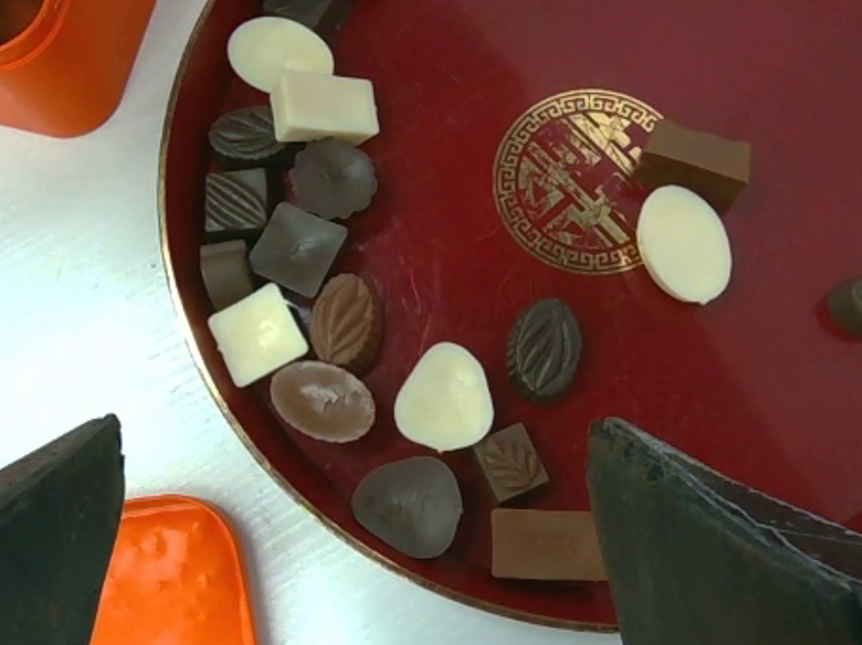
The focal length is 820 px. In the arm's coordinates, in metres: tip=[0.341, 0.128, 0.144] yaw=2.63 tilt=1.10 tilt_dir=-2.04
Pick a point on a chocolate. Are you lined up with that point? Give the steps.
Chocolate: at (406, 498)
Going straight down, the gripper lands at: (383, 469)
Gap right in the image ≈ 0.008 m
Gap up in the image ≈ -0.009 m
Image right, in the arm's axes = (cos(yaw), sin(yaw)) = (cos(2.63), sin(2.63)) = (-0.872, 0.490)
Image up, in the arm's axes = (-sin(yaw), cos(yaw)) = (-0.490, -0.872)
Move = gap right * image right + gap up * image up = 0.008 * (-0.872, 0.490) + (-0.009) * (-0.490, -0.872) = (-0.003, 0.012) m
New position = tip + move = (0.341, 0.128) + (-0.003, 0.012) = (0.338, 0.140) m
Distance to move = sqrt((-0.003)^2 + 0.012^2) = 0.012 m
Lined up (within 0.02 m)? 0.012 < 0.02, so yes
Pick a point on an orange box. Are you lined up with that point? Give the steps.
Orange box: at (44, 83)
Going straight down, the gripper lands at: (383, 469)
Gap right in the image ≈ -0.116 m
Gap up in the image ≈ 0.132 m
Image right, in the arm's axes = (cos(yaw), sin(yaw)) = (cos(2.63), sin(2.63)) = (-0.872, 0.490)
Image up, in the arm's axes = (-sin(yaw), cos(yaw)) = (-0.490, -0.872)
Move = gap right * image right + gap up * image up = -0.116 * (-0.872, 0.490) + 0.132 * (-0.490, -0.872) = (0.036, -0.172) m
New position = tip + move = (0.341, 0.128) + (0.036, -0.172) = (0.377, -0.044) m
Distance to move = sqrt(0.036^2 + (-0.172)^2) = 0.176 m
Lined up (within 0.02 m)? 0.176 >= 0.02, so no
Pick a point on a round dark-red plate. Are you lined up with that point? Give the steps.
Round dark-red plate: at (815, 19)
Going straight down, the gripper lands at: (383, 469)
Gap right in the image ≈ 0.158 m
Gap up in the image ≈ 0.161 m
Image right, in the arm's axes = (cos(yaw), sin(yaw)) = (cos(2.63), sin(2.63)) = (-0.872, 0.490)
Image up, in the arm's axes = (-sin(yaw), cos(yaw)) = (-0.490, -0.872)
Move = gap right * image right + gap up * image up = 0.158 * (-0.872, 0.490) + 0.161 * (-0.490, -0.872) = (-0.217, -0.063) m
New position = tip + move = (0.341, 0.128) + (-0.217, -0.063) = (0.124, 0.065) m
Distance to move = sqrt((-0.217)^2 + (-0.063)^2) = 0.226 m
Lined up (within 0.02 m)? 0.226 >= 0.02, so no
